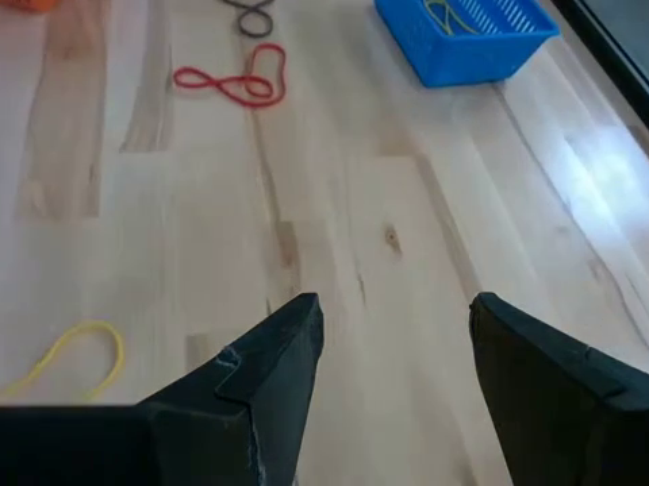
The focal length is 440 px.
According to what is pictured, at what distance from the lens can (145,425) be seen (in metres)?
0.04

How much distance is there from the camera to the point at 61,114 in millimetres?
301

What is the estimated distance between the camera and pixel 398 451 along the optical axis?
0.709 feet

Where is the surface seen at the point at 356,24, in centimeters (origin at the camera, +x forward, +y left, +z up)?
(39.7, -2.9, 19.9)

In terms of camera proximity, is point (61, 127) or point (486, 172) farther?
point (486, 172)

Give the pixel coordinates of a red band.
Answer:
(235, 78)

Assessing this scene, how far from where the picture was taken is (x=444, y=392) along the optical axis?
23.4 cm

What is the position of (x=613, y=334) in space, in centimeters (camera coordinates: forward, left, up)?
(26.3, -18.2, -5.8)

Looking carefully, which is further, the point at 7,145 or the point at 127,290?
the point at 7,145

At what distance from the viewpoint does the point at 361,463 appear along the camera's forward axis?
0.21m

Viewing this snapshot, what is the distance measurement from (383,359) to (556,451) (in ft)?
0.57

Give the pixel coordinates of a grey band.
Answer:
(253, 16)

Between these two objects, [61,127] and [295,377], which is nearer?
[295,377]

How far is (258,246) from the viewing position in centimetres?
26.7

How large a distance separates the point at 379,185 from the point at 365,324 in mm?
103

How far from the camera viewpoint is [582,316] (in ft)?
0.88

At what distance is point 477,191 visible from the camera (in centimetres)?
31.1

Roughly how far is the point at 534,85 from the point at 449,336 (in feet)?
0.88

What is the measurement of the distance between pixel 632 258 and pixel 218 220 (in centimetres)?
28.6
